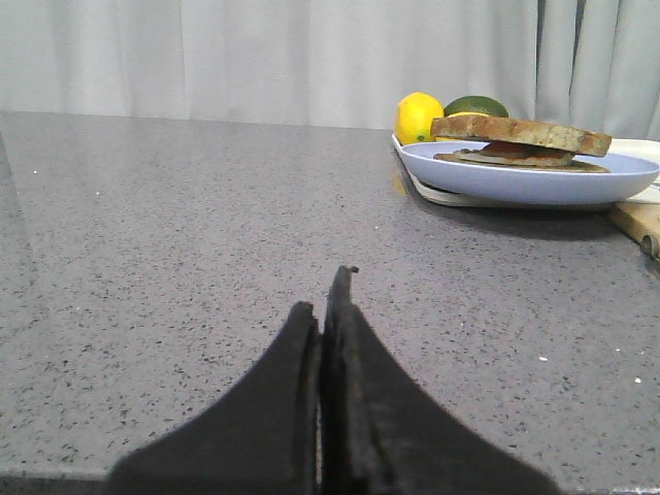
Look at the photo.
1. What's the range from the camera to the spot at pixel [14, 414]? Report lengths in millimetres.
211
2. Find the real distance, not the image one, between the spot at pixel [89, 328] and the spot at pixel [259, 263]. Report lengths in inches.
4.5
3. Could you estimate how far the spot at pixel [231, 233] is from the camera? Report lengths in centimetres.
39.3
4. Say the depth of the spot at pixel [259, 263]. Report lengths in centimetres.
34.6
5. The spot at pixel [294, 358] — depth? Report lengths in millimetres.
92
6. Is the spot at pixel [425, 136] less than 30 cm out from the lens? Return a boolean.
False
